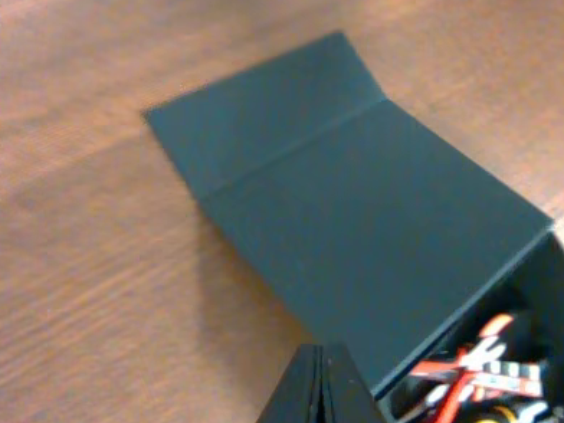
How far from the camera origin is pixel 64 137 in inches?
13.29

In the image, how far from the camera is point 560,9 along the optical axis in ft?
1.78

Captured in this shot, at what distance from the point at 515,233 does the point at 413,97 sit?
172mm

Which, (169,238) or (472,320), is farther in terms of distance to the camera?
(472,320)

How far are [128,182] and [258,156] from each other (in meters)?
0.10

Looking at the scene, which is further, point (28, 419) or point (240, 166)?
point (240, 166)

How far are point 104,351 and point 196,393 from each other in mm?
64

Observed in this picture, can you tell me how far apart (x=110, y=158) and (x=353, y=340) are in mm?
210

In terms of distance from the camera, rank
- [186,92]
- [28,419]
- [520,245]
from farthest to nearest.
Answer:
[186,92] → [520,245] → [28,419]

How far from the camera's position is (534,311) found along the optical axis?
0.39 meters

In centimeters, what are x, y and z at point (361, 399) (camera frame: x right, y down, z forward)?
(1.2, 2.7, 6.8)

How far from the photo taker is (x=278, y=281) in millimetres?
309

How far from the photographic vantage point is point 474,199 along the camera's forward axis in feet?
1.15

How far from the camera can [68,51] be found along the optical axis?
1.164ft

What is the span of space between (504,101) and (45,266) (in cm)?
44.3

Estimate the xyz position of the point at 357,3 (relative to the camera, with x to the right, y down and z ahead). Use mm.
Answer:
(75, -204, 449)

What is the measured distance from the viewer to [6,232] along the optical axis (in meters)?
0.31

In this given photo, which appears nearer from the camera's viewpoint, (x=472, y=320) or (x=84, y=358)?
(x=84, y=358)

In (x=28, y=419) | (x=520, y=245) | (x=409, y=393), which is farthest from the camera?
(x=409, y=393)

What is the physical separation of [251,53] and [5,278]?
246 millimetres

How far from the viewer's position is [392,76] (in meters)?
0.44

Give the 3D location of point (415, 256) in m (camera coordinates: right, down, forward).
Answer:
(0.093, 0.032, 0.319)

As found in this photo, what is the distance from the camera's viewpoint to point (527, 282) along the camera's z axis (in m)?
0.38
